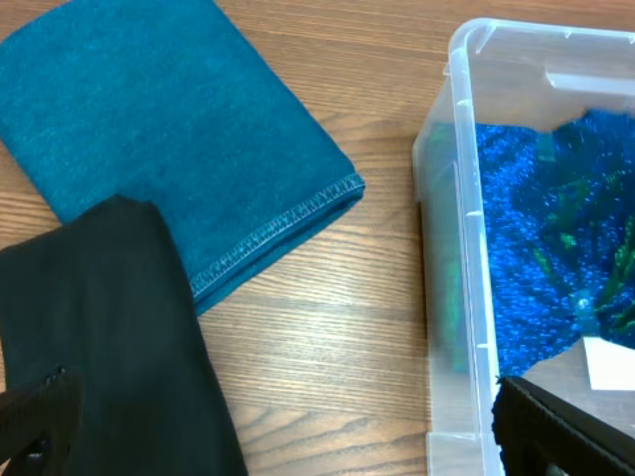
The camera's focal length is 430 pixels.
To blur out the part of the blue cloth at <139, 107> for privacy, which half of the image can stay sharp, left or right?
A) left
B) right
B)
If x were measured leftward from the right edge, which of the black cloth at <94, 299> and the image centre would have the higher x, the centre or the object?
A) the object
B) the centre
A)
Would the part of the black cloth at <94, 299> survive a crop that discards the left half of the image?
A) no
B) yes
A)
